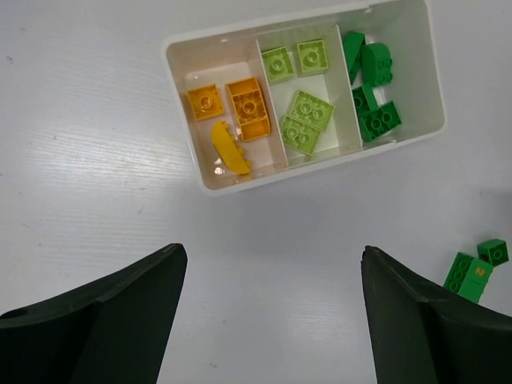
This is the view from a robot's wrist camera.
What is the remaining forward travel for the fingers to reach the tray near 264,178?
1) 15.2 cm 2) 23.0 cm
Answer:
1)
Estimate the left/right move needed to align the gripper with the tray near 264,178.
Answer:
1.1 cm left
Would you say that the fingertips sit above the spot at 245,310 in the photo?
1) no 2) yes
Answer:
2)
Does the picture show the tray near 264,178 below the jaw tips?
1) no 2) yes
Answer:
1)
